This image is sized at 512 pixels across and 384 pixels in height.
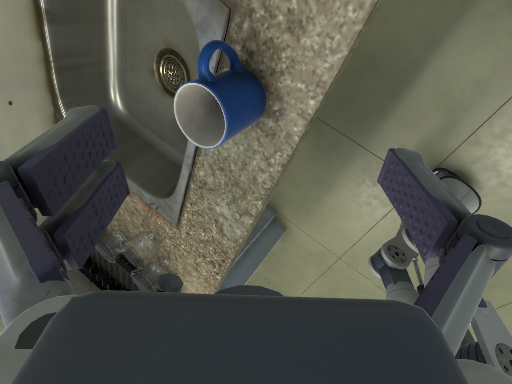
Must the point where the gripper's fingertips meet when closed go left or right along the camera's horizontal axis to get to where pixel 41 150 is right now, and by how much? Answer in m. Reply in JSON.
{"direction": "left", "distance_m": 0.064}

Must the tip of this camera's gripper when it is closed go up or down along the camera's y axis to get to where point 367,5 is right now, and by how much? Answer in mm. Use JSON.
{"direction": "up", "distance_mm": 165}

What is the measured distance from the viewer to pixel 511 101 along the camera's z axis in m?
0.878

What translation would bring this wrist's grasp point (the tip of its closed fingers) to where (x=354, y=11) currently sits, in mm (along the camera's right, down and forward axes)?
(100, -164, 152)

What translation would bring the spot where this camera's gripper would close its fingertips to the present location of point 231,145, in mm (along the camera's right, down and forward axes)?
(-37, -59, 323)

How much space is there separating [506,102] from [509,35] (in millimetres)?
191

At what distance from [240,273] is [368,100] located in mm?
927

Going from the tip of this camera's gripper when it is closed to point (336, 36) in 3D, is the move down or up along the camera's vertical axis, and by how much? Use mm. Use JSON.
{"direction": "up", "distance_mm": 150}

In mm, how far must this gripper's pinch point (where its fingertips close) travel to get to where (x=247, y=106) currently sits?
228

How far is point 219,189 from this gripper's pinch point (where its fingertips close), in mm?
395

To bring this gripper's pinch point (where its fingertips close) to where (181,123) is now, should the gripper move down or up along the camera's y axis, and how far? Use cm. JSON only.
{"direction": "up", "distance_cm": 7.0}

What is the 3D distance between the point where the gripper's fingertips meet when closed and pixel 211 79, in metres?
0.218

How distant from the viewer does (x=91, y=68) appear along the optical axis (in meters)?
0.673

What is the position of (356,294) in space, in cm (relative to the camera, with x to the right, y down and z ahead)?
(56.8, 57.9, 161.7)

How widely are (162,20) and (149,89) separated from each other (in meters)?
0.166

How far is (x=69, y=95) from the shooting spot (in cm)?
66.9

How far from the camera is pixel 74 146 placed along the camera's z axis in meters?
0.097

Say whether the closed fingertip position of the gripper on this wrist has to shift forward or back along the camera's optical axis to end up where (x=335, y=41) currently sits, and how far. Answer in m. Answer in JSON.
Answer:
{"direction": "forward", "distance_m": 0.174}

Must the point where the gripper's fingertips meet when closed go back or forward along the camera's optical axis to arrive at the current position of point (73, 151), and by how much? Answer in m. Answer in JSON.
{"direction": "back", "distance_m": 0.034}

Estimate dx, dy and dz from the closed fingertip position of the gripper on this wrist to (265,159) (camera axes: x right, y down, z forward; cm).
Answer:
(1.6, -3.4, 30.1)
